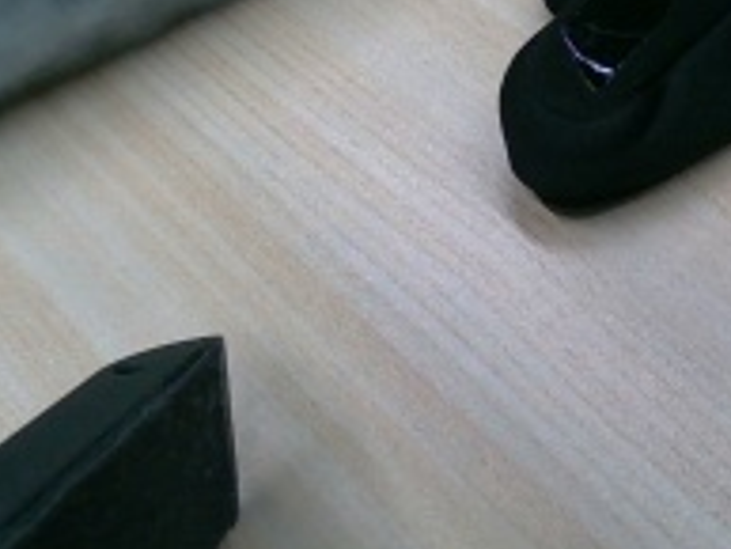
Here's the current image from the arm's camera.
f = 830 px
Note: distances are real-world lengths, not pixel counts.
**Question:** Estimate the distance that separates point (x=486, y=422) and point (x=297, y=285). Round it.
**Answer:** Approx. 3 cm.

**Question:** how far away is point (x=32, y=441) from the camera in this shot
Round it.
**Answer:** Approx. 7 cm.

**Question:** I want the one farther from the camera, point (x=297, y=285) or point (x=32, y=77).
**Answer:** Point (x=32, y=77).

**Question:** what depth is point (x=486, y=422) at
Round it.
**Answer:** Approx. 10 cm.

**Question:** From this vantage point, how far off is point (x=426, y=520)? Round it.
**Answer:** Approx. 10 cm.

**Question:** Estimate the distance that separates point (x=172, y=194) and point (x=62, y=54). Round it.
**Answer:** Approx. 3 cm.

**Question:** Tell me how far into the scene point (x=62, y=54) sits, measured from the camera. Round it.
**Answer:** Approx. 14 cm.

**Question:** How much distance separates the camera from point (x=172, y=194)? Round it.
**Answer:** Approx. 13 cm.

